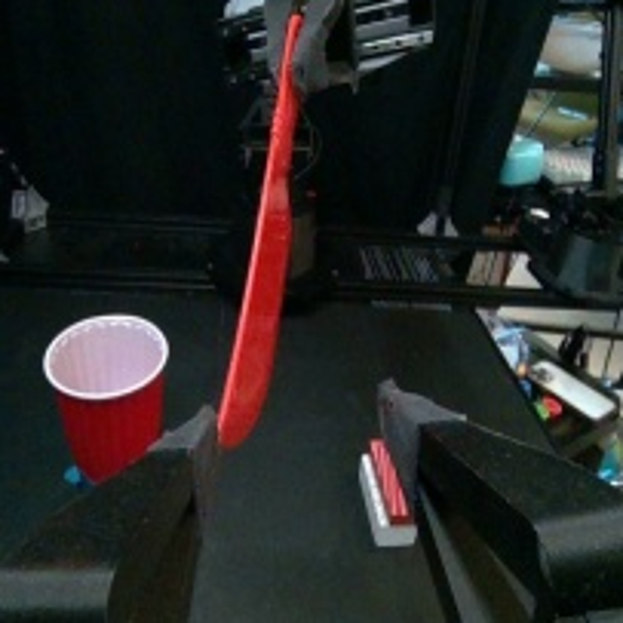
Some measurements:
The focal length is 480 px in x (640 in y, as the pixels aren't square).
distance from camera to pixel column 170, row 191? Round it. 0.94 meters
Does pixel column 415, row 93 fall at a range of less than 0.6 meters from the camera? No
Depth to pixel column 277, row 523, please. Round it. 0.46 meters
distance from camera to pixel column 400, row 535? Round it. 0.45 meters
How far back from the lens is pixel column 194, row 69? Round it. 0.86 meters
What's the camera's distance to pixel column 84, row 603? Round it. 0.07 meters
